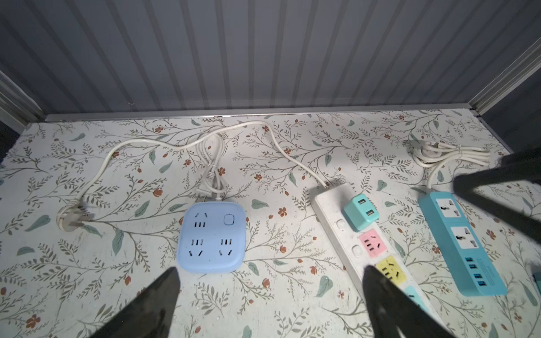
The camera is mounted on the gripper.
Q: Which direction, right or left, would a robot push the blue square socket block at column 213, row 231 to get it to the white power strip?
A: Right.
Q: Along the horizontal axis of the image, is the blue square socket block at column 213, row 231 left or right of the teal plug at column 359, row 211?
A: Left.
